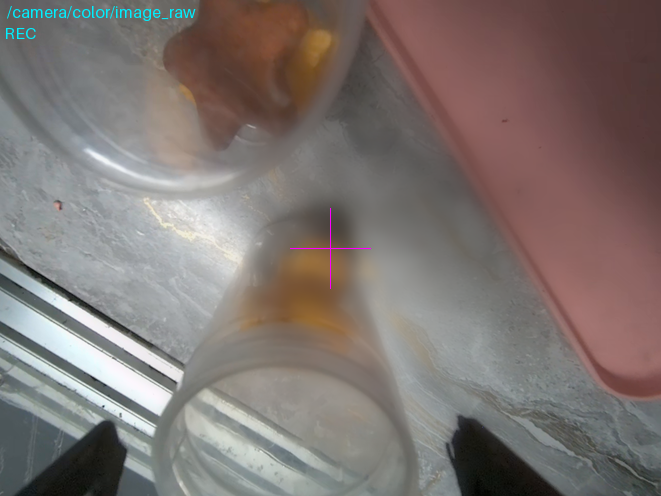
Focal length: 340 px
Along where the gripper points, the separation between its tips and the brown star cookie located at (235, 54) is 0.05 m.
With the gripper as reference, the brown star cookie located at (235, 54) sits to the left.
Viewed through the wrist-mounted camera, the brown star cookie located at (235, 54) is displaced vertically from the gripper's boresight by 0.09 m up.
